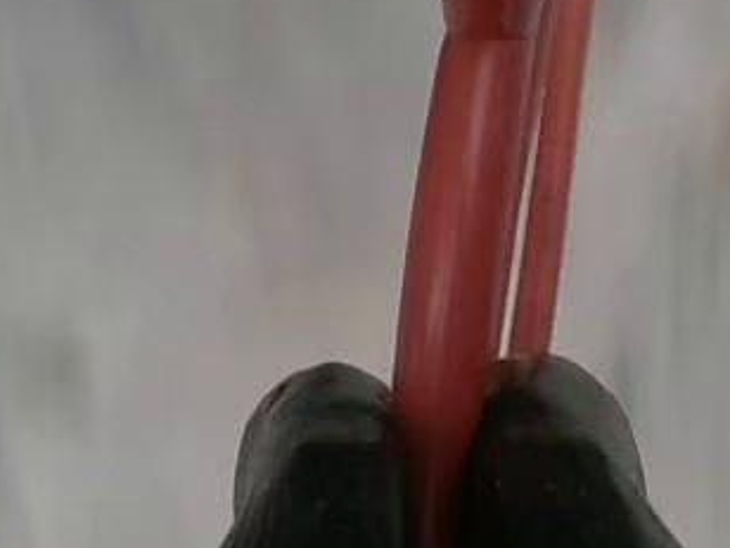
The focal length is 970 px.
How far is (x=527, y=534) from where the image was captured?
0.067 metres

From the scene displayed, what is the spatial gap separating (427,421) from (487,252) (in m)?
0.016

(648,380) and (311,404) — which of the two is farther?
(648,380)

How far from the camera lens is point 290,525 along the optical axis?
0.066 m

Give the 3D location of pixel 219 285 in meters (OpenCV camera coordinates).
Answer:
(-0.121, 0.010, 0.808)

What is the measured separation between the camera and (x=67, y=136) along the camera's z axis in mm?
869

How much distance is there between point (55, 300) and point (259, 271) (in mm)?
193

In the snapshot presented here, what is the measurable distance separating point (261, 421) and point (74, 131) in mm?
833

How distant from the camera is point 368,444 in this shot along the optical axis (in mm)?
73

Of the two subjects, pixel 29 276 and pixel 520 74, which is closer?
pixel 520 74

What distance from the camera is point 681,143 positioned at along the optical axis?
2.266 ft

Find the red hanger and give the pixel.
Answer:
(479, 131)

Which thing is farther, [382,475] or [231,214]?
[231,214]

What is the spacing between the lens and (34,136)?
0.879 metres

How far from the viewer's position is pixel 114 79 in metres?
0.865

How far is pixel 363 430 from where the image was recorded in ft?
0.247

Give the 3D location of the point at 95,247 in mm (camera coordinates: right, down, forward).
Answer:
(-234, -22, 844)

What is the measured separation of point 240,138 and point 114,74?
0.137 meters
